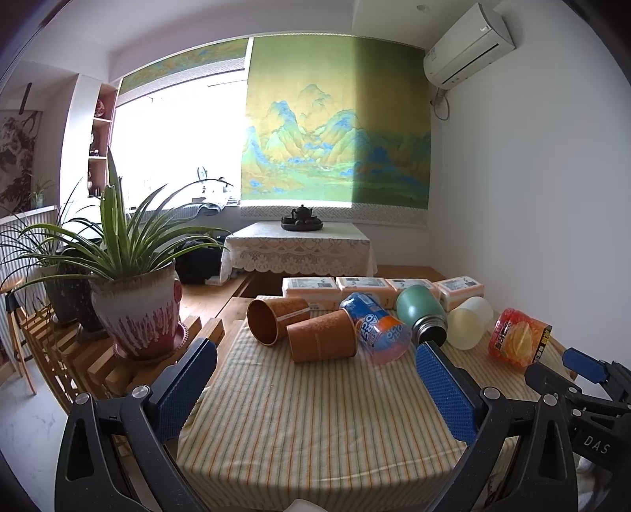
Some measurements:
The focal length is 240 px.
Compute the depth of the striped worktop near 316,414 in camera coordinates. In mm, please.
approximately 237 mm
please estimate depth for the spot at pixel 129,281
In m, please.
approximately 0.248 m
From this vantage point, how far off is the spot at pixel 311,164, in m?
approximately 1.676 m
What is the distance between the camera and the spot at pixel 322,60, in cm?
approximately 138.8 cm
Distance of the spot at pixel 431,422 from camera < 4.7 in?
no
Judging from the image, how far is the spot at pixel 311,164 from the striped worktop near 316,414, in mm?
approximately 1713 mm
